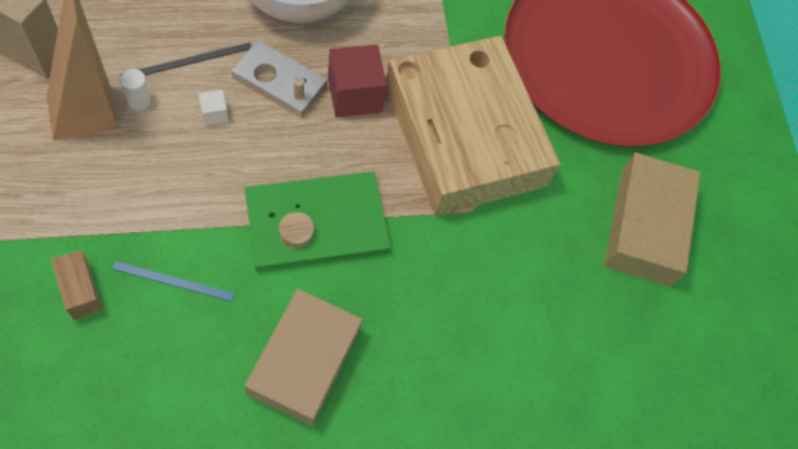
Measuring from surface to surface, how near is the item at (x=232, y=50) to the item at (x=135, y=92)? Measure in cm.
1.8 centimetres.
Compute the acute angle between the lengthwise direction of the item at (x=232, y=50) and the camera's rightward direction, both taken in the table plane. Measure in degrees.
21 deg.
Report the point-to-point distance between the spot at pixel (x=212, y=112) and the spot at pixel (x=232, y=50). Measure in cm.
10.0 centimetres.
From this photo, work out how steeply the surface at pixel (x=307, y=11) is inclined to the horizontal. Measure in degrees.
82 deg.
